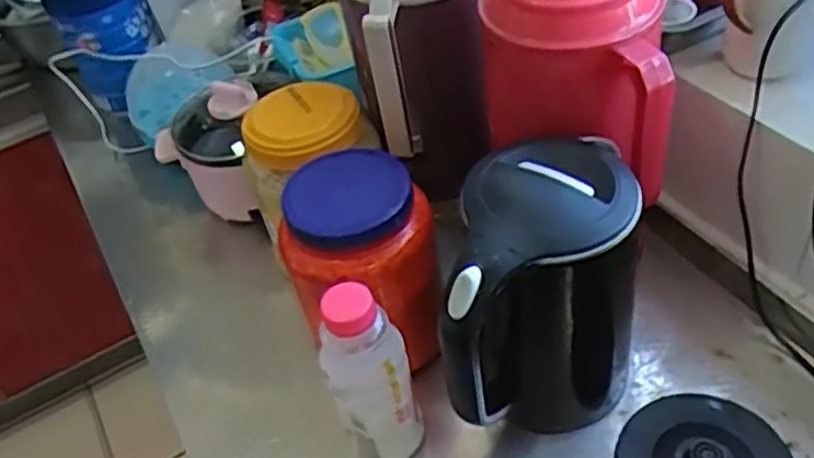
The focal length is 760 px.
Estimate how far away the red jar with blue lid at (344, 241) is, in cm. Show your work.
Endpoints: (408, 171), (410, 368)
Real size ≈ 18.2 cm
Apparent size = √((410 - 408)² + (368 - 171)²) = 197 px
Depth = focal length · real size / apparent size = 760 · 18.2 / 197 = 70.2 cm
